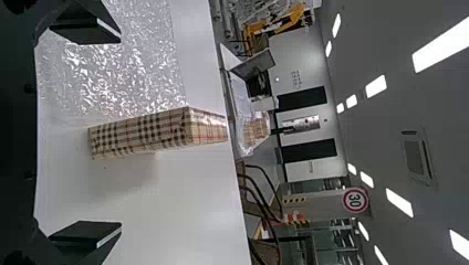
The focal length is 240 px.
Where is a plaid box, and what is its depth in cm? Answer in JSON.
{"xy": [154, 133], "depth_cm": 20.8}
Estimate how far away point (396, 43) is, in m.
3.767
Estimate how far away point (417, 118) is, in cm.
352.6
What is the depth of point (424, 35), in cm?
300.6
